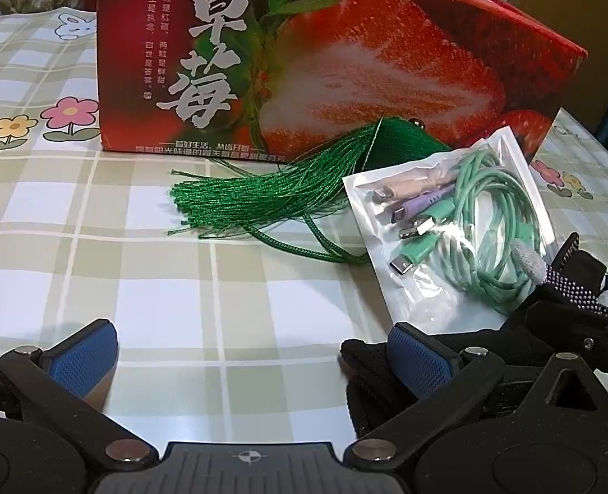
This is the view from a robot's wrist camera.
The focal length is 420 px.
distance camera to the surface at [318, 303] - 17 centimetres.
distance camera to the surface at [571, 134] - 43 centimetres.
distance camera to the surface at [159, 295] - 16 centimetres.
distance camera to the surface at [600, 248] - 27 centimetres.
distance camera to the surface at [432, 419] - 7 centimetres.
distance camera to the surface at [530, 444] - 6 centimetres.
